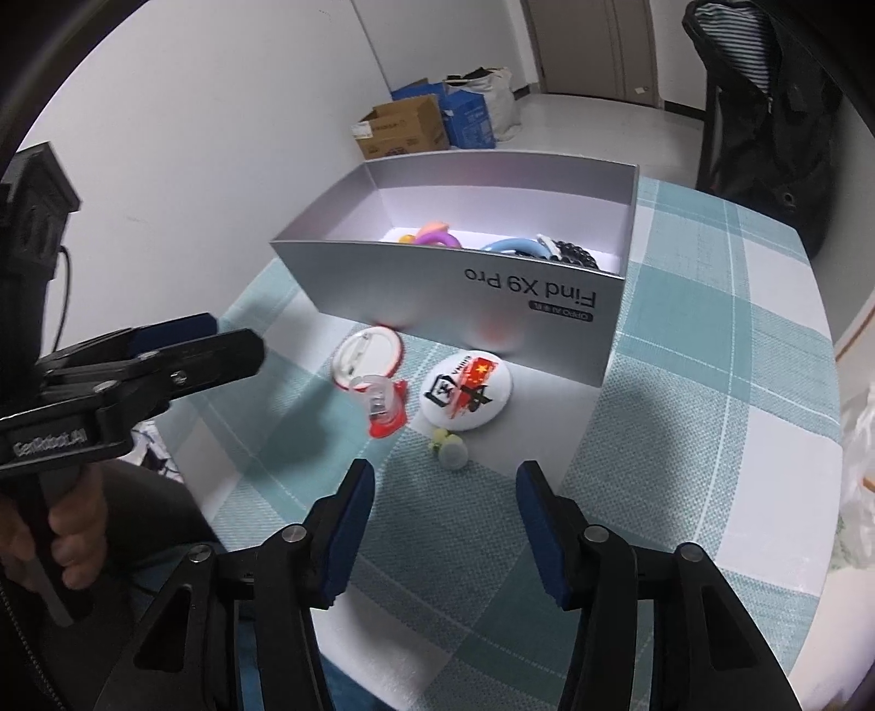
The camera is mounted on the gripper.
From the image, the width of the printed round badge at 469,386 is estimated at 1.6 inches.
